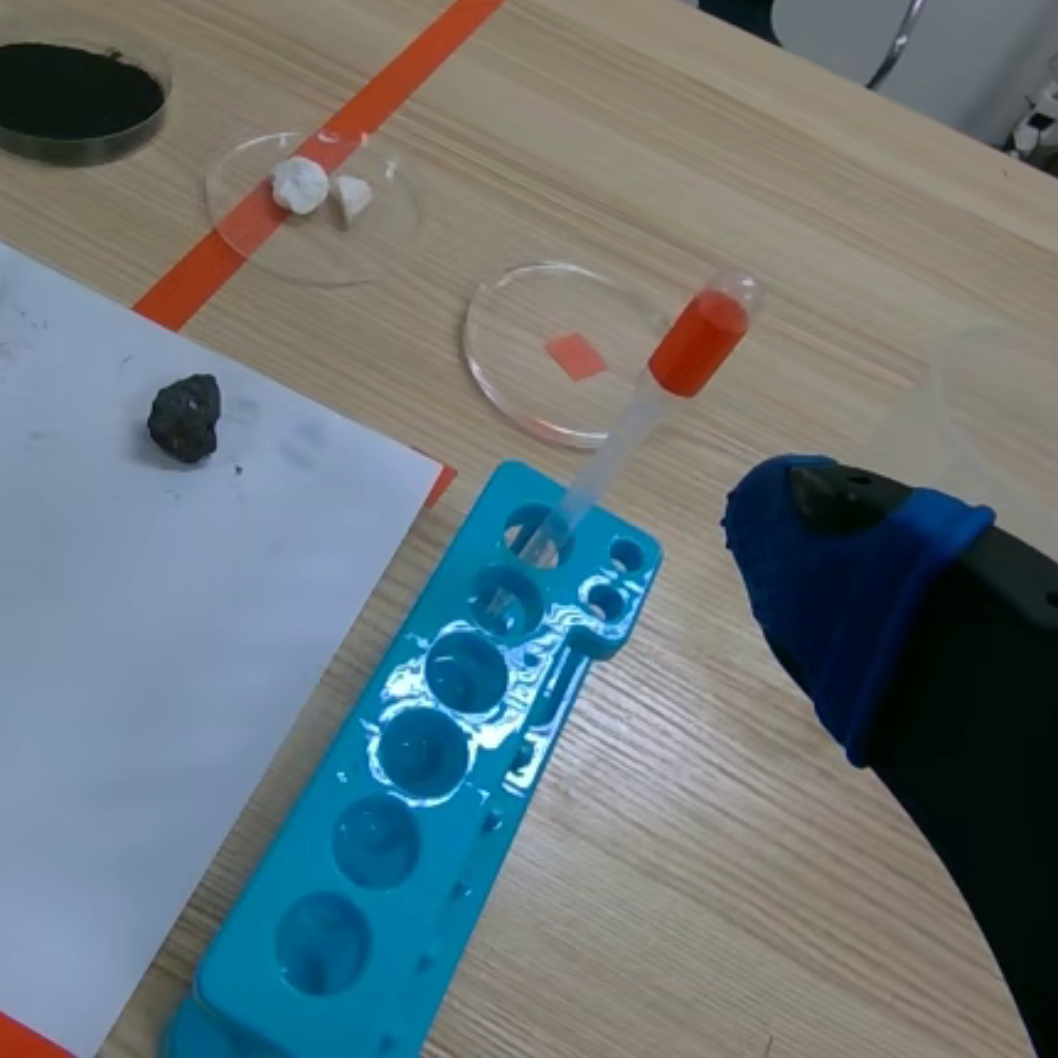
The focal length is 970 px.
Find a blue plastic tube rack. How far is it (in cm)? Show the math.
Position in the image: (498, 739)
Edge pixels: (325, 750), (505, 852)
Size in pixels = √((505 − 325)² + (852 − 750)²) = 207 px
Actual size ≈ 4.6 cm
Distance = focal length × actual size / size in pixels = 970 × 4.6 / 207 = 21.6 cm
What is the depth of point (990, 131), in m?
1.719
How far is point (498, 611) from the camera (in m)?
0.241
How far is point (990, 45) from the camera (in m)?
1.613
